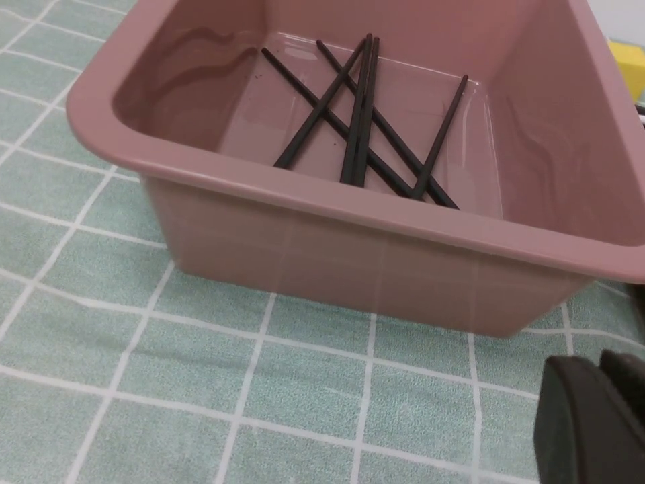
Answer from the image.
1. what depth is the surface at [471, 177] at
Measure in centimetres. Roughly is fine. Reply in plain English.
Seen from the camera, the surface at [471, 177] lies at a depth of 37 cm.
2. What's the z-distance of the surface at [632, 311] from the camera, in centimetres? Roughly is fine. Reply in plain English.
The distance from the camera to the surface at [632, 311] is 31 cm.
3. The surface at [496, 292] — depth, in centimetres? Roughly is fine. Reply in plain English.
From the lens, the surface at [496, 292] is about 24 cm away.
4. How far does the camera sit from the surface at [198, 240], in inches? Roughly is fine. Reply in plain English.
The distance between the lens and the surface at [198, 240] is 10 in.
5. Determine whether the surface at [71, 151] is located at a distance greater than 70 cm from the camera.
no
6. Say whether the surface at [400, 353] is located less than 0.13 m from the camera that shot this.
no
